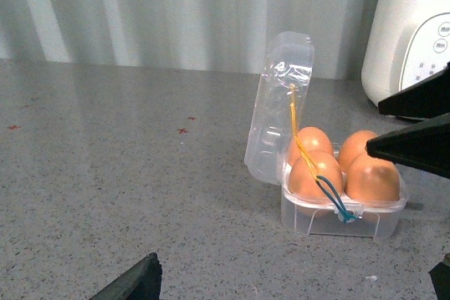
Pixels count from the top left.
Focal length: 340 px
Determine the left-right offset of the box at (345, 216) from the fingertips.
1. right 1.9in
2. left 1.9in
1
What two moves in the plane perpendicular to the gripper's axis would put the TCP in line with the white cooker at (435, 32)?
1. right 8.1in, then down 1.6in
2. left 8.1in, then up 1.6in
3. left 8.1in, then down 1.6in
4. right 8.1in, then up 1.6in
4
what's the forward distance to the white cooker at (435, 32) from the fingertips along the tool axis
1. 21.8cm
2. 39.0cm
2
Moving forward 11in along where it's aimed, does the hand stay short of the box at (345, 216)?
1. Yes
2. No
2
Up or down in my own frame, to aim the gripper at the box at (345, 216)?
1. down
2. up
1
